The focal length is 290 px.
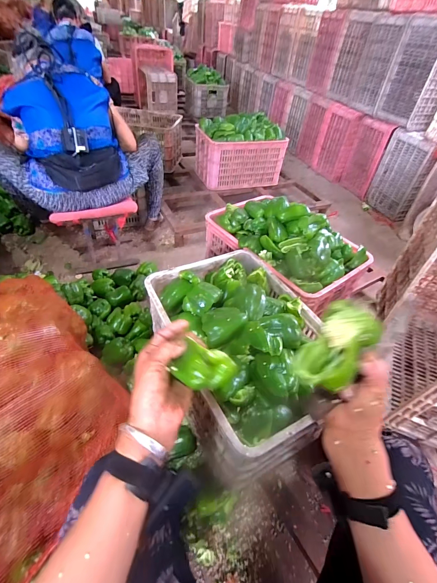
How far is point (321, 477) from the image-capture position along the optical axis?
1.297 ft

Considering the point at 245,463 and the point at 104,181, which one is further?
the point at 104,181

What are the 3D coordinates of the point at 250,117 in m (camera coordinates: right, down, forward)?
(0.188, -1.014, 1.679)

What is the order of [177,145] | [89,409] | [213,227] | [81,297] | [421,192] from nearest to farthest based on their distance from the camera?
[89,409] < [213,227] < [81,297] < [421,192] < [177,145]

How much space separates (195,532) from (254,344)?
535 millimetres

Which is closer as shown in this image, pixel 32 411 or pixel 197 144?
pixel 32 411

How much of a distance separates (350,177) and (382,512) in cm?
207.1

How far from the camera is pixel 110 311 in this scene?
119.2 centimetres

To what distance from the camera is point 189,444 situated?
84.8cm

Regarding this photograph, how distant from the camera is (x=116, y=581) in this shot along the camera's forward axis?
28.5 centimetres

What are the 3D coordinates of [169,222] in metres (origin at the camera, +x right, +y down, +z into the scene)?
(-0.266, -0.377, 1.580)

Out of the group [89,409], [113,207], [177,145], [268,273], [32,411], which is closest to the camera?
[32,411]

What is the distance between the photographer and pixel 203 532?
28.88 inches

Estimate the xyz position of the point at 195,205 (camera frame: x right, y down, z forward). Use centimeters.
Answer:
(-14.5, -54.5, 183.7)

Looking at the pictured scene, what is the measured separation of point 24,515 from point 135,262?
3.661 ft

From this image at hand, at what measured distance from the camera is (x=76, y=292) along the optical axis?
1.152 metres

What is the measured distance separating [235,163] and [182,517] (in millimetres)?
1666

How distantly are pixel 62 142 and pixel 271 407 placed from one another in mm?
1140

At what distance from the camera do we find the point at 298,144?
2399 mm

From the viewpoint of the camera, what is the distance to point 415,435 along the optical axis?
768 mm

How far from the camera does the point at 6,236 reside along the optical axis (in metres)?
1.711

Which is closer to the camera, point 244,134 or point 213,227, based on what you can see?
point 213,227

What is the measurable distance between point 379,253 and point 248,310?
1201 millimetres
